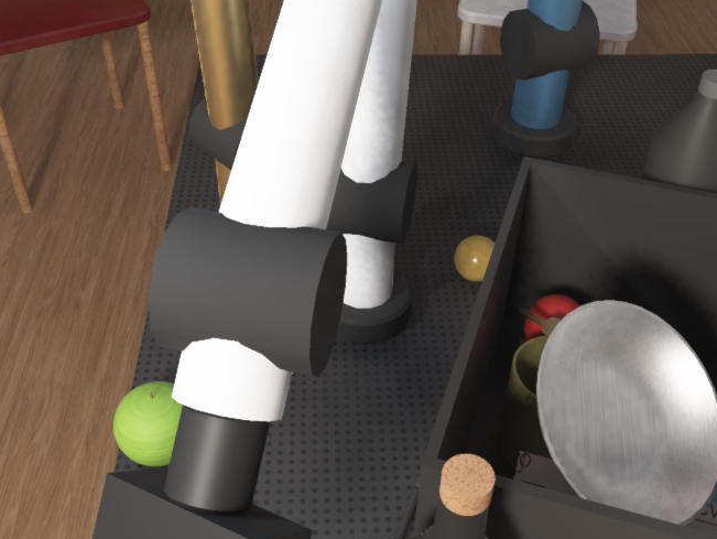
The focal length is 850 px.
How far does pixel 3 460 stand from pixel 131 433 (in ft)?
3.22

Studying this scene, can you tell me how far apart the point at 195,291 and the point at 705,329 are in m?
0.65

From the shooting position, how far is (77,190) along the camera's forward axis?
2.28 m

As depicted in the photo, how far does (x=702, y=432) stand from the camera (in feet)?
2.24

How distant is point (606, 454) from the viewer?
66.3 centimetres

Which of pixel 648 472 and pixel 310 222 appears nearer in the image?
pixel 310 222

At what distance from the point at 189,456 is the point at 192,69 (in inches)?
97.04

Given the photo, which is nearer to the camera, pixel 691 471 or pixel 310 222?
pixel 310 222

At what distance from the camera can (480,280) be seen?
1.03 m

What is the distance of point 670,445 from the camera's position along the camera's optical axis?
2.249 ft

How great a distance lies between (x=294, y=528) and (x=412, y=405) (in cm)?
42.0

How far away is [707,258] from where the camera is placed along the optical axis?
859 millimetres

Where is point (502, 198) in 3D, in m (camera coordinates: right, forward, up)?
(0.201, 1.178, 0.098)

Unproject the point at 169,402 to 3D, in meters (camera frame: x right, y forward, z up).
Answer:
(-0.179, 0.804, -0.126)

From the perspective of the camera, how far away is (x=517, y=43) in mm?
1180

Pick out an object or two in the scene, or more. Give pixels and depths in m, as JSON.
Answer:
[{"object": "key", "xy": [542, 322], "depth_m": 0.825}, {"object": "bowl", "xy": [630, 412], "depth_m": 0.688}, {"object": "pen", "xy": [400, 534], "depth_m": 0.774}, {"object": "ball", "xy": [474, 257], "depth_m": 1.010}]

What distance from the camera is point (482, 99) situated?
138.0cm
